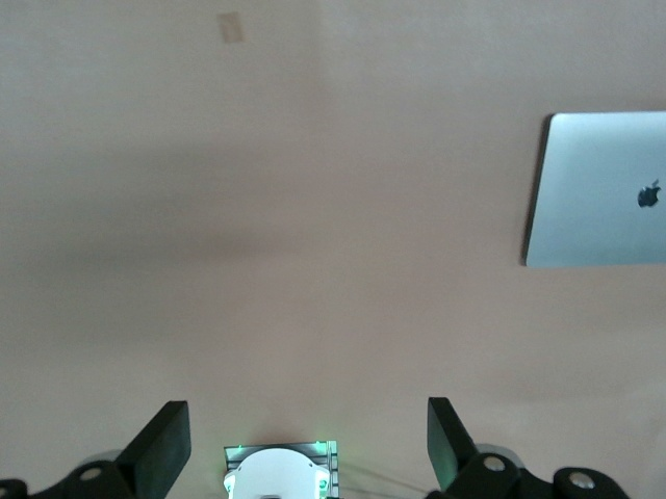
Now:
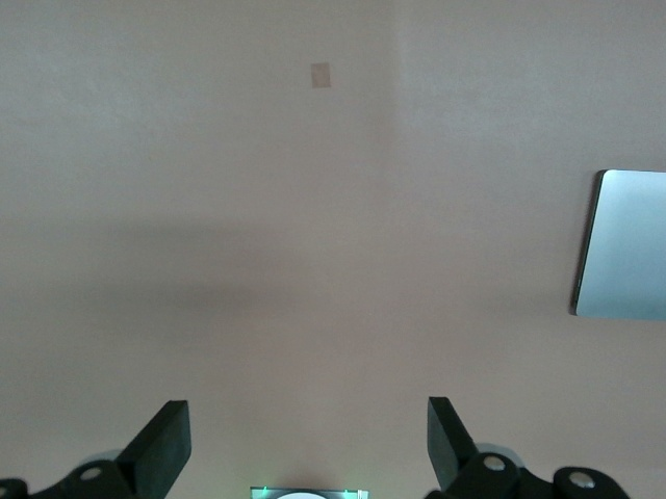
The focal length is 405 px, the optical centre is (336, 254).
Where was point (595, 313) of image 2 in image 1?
[545, 262]
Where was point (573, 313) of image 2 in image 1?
[524, 264]
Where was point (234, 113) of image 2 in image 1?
[141, 81]
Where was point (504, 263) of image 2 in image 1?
[451, 219]
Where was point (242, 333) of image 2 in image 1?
[192, 309]
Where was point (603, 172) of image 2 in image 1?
[551, 116]
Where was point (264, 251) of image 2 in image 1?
[200, 227]
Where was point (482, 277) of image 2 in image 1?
[429, 235]
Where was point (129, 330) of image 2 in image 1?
[76, 316]
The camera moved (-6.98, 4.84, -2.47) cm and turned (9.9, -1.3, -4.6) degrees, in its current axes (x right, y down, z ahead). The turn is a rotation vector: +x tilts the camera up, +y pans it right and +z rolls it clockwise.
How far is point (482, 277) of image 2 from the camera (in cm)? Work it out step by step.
In image 1: (429, 235)
Lens distortion: small
Without the rotation = (429, 235) rotated by (-9.9, 1.3, 4.6) degrees = (438, 313)
Parallax in x = 438 - 482 = -44 px
Pixels from centre = 438 - 336 = 102 px
Depth = (focal length * move right - pixels from centre * move ahead) / parallax = (405 * (-6.98) - 102 * (-2.47)) / (-44) = (-2826.9 - (-251.94)) / (-44) = -2574.96 / (-44) = 58.5 cm
